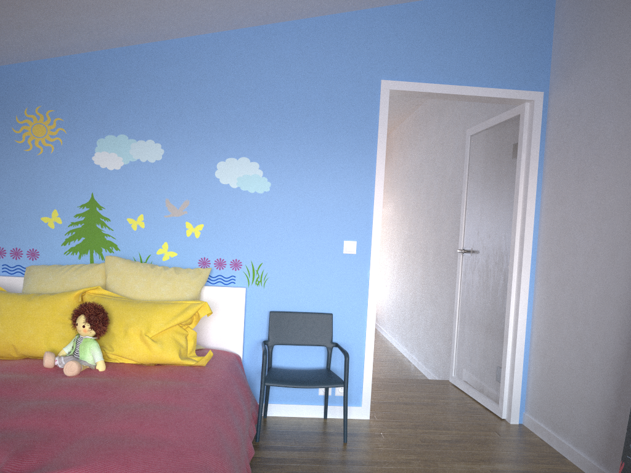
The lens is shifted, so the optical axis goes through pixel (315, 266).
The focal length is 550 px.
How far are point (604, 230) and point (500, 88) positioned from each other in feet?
3.81

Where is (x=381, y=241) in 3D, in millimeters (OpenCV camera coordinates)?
(1071, -401, 8824)

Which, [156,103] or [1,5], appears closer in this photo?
[1,5]

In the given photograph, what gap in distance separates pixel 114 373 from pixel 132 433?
30.4 inches

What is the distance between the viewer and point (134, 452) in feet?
5.37

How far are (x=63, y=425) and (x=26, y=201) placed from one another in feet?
6.34

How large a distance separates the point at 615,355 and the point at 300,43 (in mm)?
2459

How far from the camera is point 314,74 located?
11.0 ft

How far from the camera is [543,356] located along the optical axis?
333 cm

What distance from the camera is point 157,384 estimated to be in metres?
2.35

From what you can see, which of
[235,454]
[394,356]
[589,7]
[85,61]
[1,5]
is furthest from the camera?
[394,356]

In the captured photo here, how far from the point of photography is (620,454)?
256cm

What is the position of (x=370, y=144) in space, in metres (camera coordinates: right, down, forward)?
(0.34, -0.76, 3.39)

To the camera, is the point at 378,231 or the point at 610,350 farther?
the point at 378,231

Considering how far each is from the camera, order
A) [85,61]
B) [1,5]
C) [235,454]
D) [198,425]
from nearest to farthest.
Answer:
[198,425] → [235,454] → [1,5] → [85,61]

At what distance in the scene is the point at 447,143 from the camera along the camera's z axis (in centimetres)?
552

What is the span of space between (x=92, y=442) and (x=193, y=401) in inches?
22.0

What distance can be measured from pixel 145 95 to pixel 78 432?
2.18m

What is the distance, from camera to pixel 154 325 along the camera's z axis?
2.67m

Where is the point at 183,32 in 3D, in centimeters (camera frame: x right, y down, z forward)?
(-77, -138, 320)

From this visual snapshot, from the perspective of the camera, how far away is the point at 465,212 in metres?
4.38

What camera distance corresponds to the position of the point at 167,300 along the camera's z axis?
3.00m
